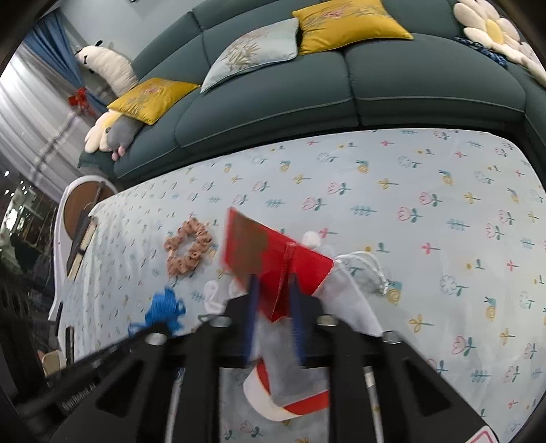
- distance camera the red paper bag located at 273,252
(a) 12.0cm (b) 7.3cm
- (a)
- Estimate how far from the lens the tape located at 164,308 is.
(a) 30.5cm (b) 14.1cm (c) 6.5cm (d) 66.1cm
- (b)
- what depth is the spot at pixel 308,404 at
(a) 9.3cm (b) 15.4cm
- (a)
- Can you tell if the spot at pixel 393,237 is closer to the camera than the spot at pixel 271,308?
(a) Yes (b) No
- (b)
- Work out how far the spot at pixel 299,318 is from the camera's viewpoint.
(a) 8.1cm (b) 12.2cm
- (a)
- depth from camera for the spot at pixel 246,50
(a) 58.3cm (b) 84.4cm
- (a)
